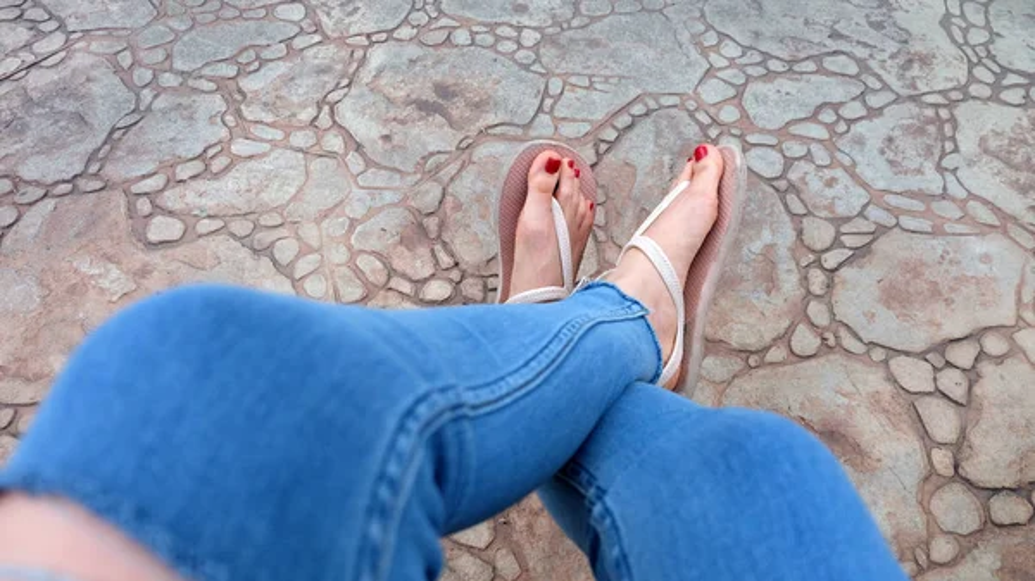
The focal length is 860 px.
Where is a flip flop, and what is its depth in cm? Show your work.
Location: (697, 268)
Edge pixels: (664, 385), (723, 145)
Apparent span = √((723 − 664)² + (385 − 145)²) = 247 px
True span ≈ 23.0 cm
Distance = focal length × true span ÷ apparent span = 860 × 23.0 ÷ 247 = 80.1 cm
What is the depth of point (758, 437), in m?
0.49
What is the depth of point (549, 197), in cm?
84.4
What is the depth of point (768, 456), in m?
0.48
